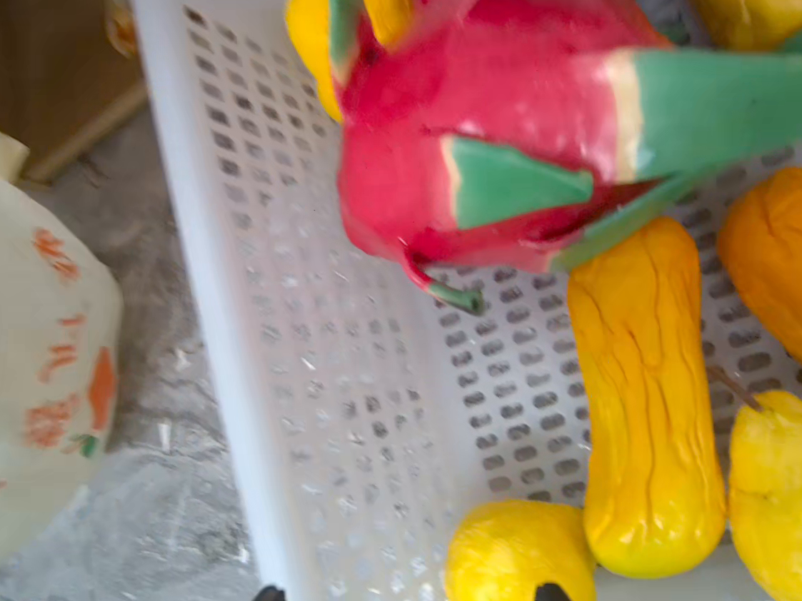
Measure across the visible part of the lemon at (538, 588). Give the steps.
Physical size ≈ 5.3 cm
Opposite edges: (445, 588), (595, 588)
Size in the image = 595 − 445 = 150 px
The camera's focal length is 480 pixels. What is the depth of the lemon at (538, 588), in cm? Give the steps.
Depth = focal length × physical size ÷ size in the image = 480 × 5.3 ÷ 150 = 17.0 cm
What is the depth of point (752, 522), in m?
0.15
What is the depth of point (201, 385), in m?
0.31
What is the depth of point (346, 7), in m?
0.14
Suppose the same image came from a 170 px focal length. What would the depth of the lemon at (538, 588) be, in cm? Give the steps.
Depth = focal length × physical size ÷ size in the image = 170 × 5.3 ÷ 150 = 6.0 cm
